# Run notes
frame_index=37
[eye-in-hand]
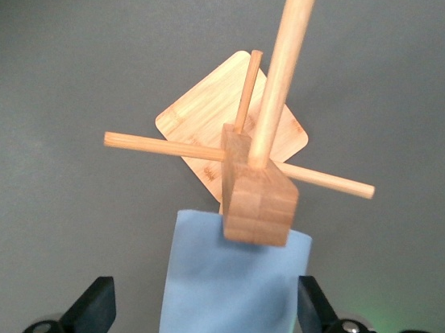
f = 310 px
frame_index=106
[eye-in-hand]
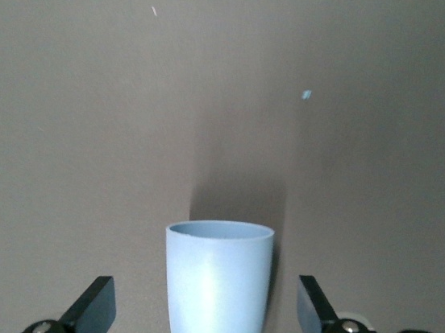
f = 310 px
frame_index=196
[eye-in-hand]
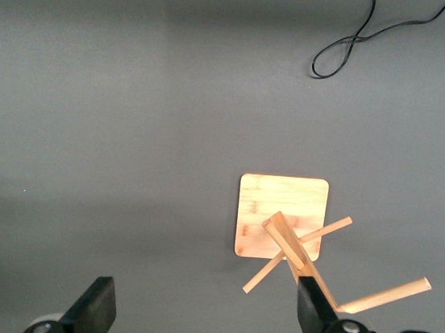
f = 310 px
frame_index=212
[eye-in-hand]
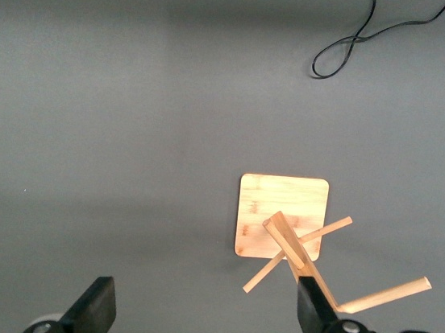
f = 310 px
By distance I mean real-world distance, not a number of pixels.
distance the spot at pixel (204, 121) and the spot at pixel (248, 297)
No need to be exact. 36 centimeters
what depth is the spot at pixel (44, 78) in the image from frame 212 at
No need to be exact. 55 centimeters
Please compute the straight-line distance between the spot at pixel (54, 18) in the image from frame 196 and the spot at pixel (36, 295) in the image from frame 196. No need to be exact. 53 centimeters
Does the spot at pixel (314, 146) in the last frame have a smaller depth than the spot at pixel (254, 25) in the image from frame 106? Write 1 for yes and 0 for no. 0
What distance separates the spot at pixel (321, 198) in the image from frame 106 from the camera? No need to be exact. 27 centimeters
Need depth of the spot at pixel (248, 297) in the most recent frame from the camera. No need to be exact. 61 centimeters
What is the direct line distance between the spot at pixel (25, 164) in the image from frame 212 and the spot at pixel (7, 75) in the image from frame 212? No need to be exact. 16 centimeters
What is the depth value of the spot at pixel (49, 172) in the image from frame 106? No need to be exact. 28 centimeters
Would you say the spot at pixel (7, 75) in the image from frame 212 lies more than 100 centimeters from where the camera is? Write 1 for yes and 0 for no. 0
